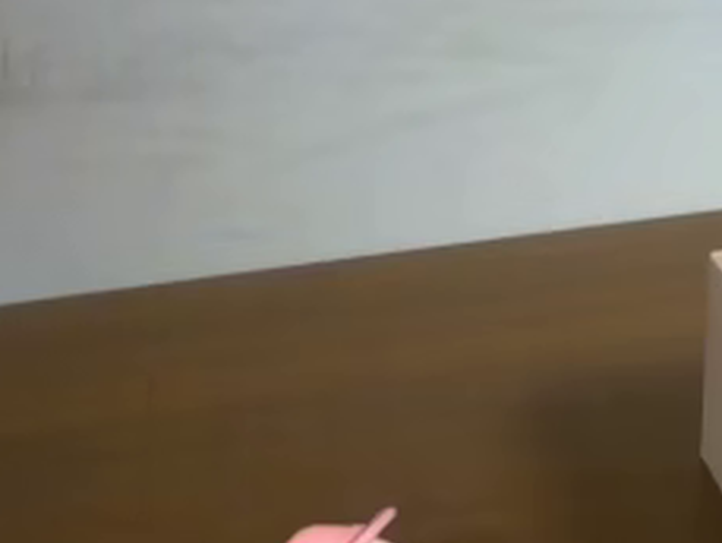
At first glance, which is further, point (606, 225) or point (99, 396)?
point (606, 225)

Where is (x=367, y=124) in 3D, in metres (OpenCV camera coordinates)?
(0.006, -0.085, 0.610)

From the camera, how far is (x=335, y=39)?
59.1 centimetres

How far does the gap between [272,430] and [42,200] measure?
0.763ft

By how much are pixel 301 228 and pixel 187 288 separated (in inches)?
2.99

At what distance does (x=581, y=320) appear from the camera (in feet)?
1.732

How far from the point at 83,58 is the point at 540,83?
0.835 feet

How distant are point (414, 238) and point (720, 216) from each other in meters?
0.195

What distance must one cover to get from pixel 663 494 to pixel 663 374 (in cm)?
9.5

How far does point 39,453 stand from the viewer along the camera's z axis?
1.584 feet

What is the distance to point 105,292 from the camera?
64.0cm

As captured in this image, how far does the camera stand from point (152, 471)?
45.6 centimetres

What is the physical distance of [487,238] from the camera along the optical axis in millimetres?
642

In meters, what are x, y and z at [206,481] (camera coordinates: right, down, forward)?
(-0.064, 0.089, 0.442)

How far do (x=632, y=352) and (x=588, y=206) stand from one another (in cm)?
16.6

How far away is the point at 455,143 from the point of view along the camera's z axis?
0.617 m

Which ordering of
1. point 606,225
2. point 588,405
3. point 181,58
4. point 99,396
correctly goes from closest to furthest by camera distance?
point 588,405 → point 99,396 → point 181,58 → point 606,225

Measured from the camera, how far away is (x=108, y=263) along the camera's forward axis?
63.7 centimetres

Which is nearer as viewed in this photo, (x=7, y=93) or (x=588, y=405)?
(x=588, y=405)

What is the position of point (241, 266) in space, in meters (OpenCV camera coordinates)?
(-0.070, -0.002, 0.642)

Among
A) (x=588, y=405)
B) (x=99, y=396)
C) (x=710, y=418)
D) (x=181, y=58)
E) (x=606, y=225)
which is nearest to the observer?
(x=710, y=418)

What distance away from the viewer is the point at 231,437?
1.546ft

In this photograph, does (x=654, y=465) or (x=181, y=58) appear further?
(x=181, y=58)
